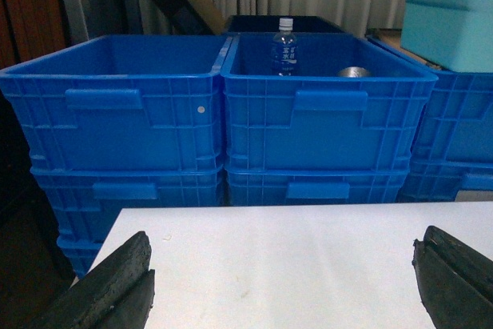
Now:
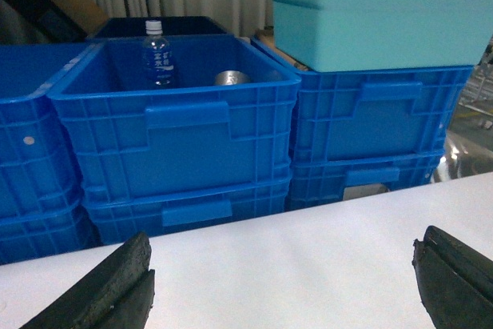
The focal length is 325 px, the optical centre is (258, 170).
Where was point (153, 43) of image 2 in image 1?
[282, 38]
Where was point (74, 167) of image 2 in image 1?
[223, 137]
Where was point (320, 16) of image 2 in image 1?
[467, 17]
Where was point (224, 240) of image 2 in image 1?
[342, 218]
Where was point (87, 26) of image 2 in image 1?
[210, 22]
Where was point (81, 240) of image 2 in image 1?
[216, 199]
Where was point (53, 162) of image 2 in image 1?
[213, 129]
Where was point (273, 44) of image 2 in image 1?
[398, 44]
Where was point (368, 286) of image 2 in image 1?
hidden
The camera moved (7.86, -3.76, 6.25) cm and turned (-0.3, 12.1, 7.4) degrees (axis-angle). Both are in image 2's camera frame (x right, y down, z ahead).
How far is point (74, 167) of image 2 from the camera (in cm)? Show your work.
In image 1: (223, 137)
Lens distortion: small
Without the rotation = (223, 137) rotated by (0.3, -12.1, -7.4) degrees = (147, 143)
Disparity in x = 147 - 74 = 73 px
Pixels from centre = 147 - 258 = -111 px
Depth = (focal length × move right - pixels from centre × move ahead) / disparity = (325 × 7.86 - (-111) × 6.25) / 73 = (2554.5 - (-693.75)) / 73 = 3248.25 / 73 = 44.5 cm
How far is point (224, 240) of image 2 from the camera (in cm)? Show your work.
In image 1: (342, 218)
Lens distortion: small
Without the rotation = (342, 218) rotated by (0.3, -12.1, -7.4) degrees = (277, 208)
Disparity in x = 277 - 224 = 53 px
Pixels from centre = 277 - 258 = 19 px
Depth = (focal length × move right - pixels from centre × move ahead) / disparity = (325 × 7.86 - 19 × 6.25) / 53 = (2554.5 - 118.75) / 53 = 2435.75 / 53 = 46.0 cm
